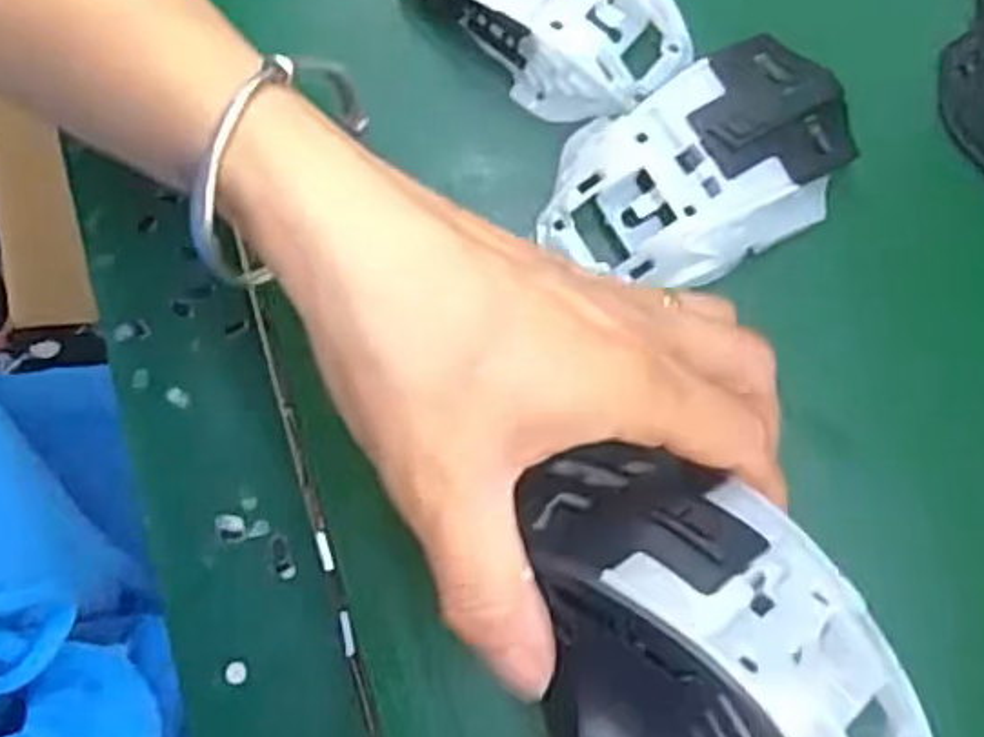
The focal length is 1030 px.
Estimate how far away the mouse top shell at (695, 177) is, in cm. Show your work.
Edge pixels: (555, 255), (842, 86)
Actual size ≈ 11.3 cm
Apparent size = √((842 - 555)² + (255 - 86)²) = 333 px
Depth = focal length · actual size / apparent size = 1030 · 11.3 / 333 = 35.0 cm
